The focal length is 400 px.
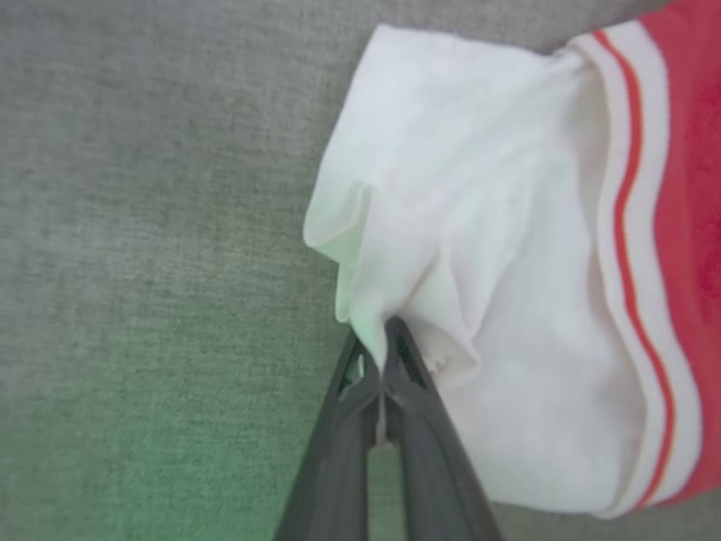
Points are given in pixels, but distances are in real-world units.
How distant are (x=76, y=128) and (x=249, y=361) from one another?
0.063m

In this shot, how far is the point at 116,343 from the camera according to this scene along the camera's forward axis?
9.0 cm

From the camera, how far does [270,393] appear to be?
0.318 feet

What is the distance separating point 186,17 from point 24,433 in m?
0.100

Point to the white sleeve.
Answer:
[482, 230]

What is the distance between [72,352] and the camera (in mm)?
89

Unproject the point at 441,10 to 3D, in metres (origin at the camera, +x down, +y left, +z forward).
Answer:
(-0.066, -0.020, 0.098)

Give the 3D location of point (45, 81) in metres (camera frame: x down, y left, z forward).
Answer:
(-0.040, 0.067, 0.085)

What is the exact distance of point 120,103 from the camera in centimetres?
8.7

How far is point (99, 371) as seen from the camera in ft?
0.296

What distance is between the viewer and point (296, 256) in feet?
0.311

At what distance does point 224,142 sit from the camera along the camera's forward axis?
0.297ft

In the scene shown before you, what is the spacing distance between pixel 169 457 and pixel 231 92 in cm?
8.5

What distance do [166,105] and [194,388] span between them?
6.4 cm

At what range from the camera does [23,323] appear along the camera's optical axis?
3.42 inches
